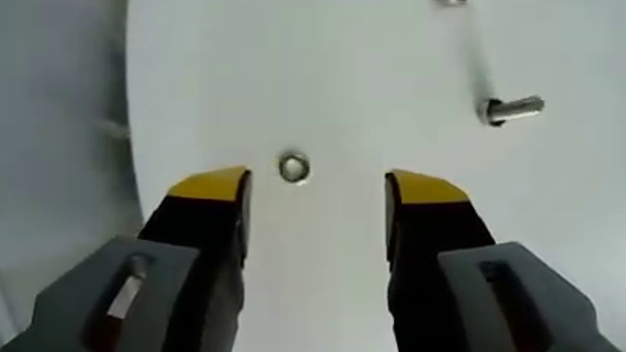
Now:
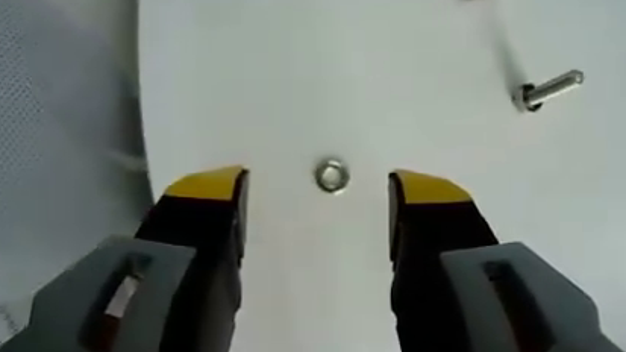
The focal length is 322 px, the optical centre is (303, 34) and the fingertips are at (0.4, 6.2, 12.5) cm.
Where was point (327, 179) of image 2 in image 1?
[290, 170]
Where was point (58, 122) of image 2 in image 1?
[52, 94]
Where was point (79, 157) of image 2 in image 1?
[71, 128]
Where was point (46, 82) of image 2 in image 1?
[42, 57]
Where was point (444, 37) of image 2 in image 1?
[417, 44]
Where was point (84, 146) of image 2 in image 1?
[76, 118]
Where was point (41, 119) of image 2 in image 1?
[37, 91]
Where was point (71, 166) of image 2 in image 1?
[64, 136]
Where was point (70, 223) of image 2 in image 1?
[62, 195]
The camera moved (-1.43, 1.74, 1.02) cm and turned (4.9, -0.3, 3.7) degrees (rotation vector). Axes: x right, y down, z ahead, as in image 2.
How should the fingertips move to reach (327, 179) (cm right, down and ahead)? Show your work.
Match in image 1: (290, 170)
Lens distortion: small
Corrected for the turn = (290, 170) rotated by (-4.9, 0.3, -3.7) degrees = (301, 204)
Disparity in x = 301 - 327 = -26 px
Pixels from centre = 301 - 303 = -2 px
Depth = (focal length * move right - pixels from centre * move ahead) / disparity = (322 * (-1.43) - (-2) * 1.02) / (-26) = (-460.46 - (-2.04)) / (-26) = -458.42 / (-26) = 17.6 cm
Right of the camera ≈ 1.4 cm
Down from the camera ≈ 8.6 cm
Offset = (right, down, depth) - fingertips = (1.4, 8.6, 17.6) - (0.4, 6.2, 12.5) = (1.0, 2.4, 5.1) cm
Between the fingers? no
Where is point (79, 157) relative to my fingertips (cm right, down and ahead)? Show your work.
Match in image 1: (71, 128)
Lens distortion: too large to triangulate
Estimated depth ≈ 17.3 cm
Right of the camera ≈ -15.7 cm
Down from the camera ≈ 8.6 cm
Offset = (right, down, depth) - fingertips = (-15.7, 8.6, 17.3) - (0.4, 6.2, 12.5) = (-16.1, 2.4, 4.8) cm
Between the fingers? no
